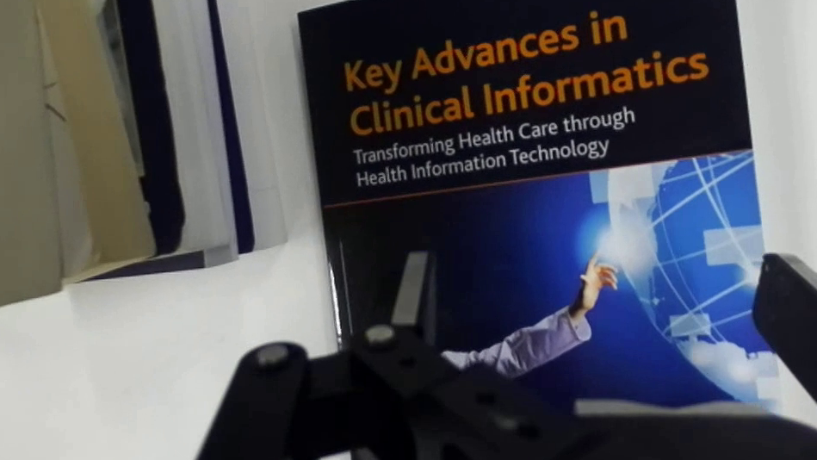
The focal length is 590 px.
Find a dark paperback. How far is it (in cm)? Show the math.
Pixel: (526, 90)
Endpoints: (322, 209), (753, 158)
Apparent size = sqrt((753 - 322)^2 + (209 - 158)^2) = 434 px
True size: about 15.1 cm
Distance = focal length * true size / apparent size = 590 * 15.1 / 434 = 20.5 cm
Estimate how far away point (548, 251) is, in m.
0.20
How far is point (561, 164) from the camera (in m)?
0.20
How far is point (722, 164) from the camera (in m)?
0.19
